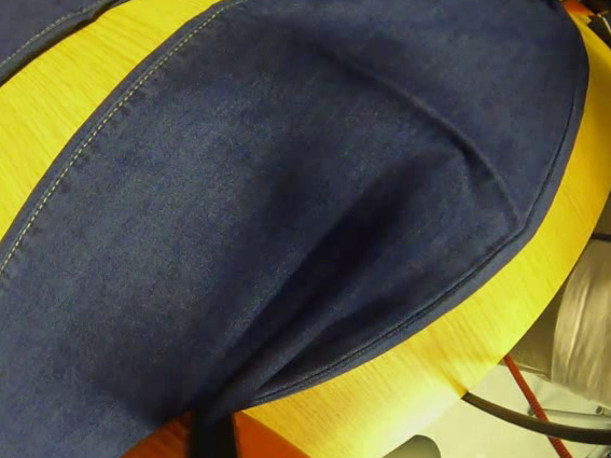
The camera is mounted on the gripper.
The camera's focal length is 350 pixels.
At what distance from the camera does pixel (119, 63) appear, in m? It's 0.136 m away.
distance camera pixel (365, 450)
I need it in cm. I'd say 12.1 cm.
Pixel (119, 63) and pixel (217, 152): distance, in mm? I get 83 mm.
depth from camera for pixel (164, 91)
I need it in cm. Maybe 13.0 cm.
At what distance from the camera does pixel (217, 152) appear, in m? Close to 0.128 m.
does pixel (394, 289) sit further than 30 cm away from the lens Nope
